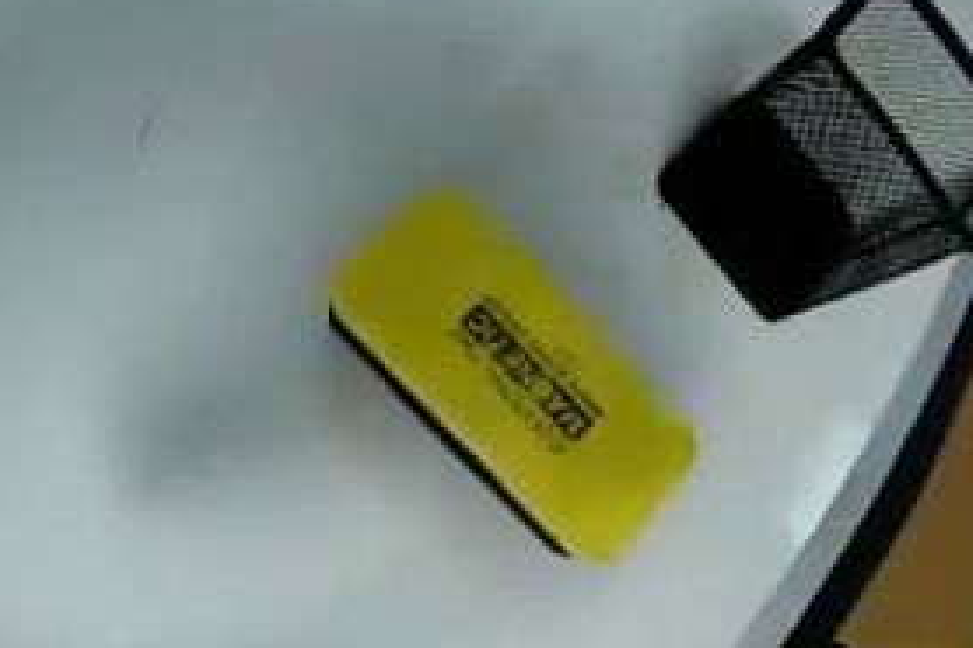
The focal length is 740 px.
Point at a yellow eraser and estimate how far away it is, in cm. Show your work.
Location: (442, 299)
Edge pixels: (379, 235), (650, 514)
Apparent span = sqrt((650 - 379)**2 + (514 - 235)**2) = 389 px
Real span ~ 10.7 cm
Distance = focal length * real span / apparent span = 740 * 10.7 / 389 = 20.4 cm
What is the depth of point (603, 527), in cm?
18.9
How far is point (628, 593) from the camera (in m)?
0.21
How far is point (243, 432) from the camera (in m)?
0.20
